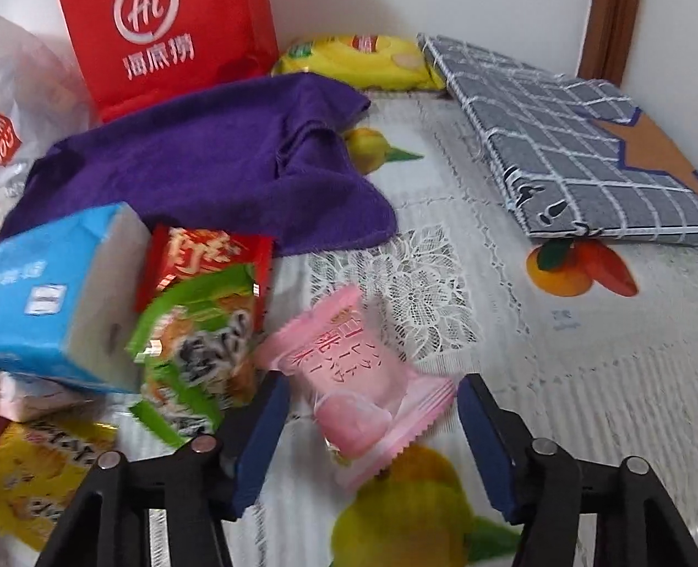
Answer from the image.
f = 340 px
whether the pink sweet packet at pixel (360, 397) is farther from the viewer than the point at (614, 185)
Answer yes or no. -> no
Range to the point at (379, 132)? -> It's roughly 0.260 m from the lens.
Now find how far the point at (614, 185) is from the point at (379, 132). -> Estimated: 0.189 m.
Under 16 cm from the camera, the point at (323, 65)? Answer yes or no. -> no
